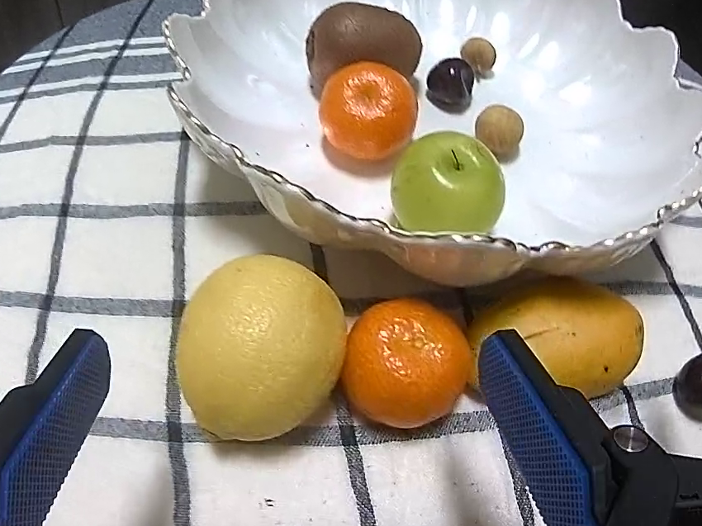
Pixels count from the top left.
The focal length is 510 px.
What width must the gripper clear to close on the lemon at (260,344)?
52 mm

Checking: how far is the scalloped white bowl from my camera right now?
239 mm

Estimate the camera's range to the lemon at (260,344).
144 mm

